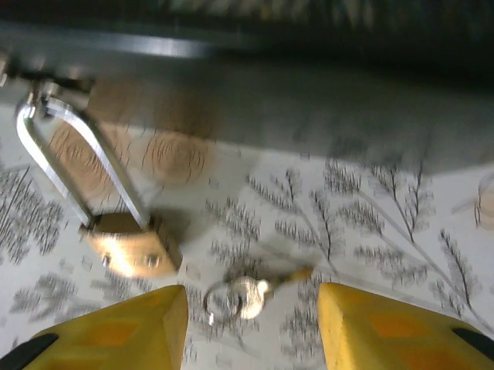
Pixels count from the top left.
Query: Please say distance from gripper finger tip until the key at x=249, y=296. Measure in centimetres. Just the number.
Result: 2.6
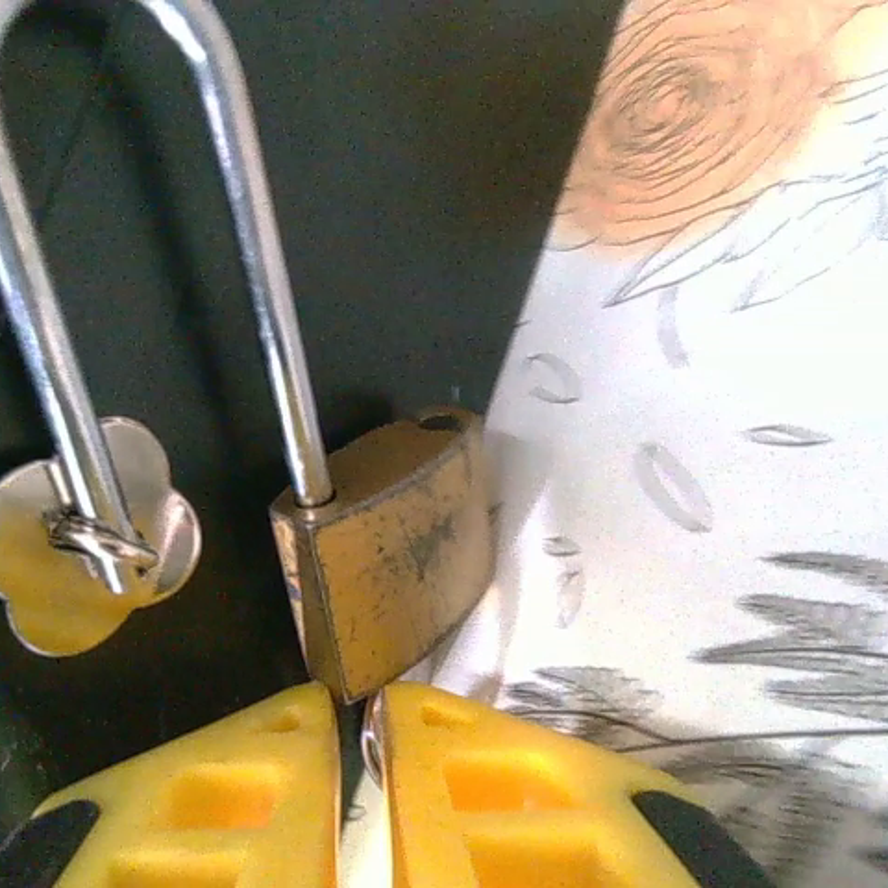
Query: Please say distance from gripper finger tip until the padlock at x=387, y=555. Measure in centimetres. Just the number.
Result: 2.5
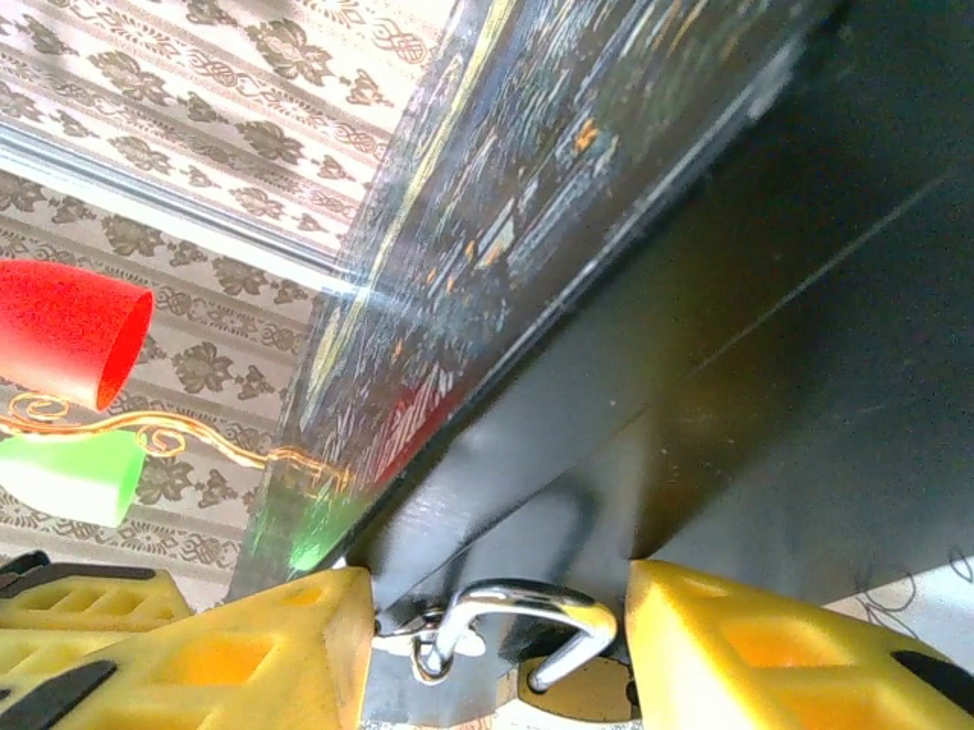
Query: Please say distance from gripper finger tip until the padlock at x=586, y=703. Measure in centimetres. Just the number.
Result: 5.2
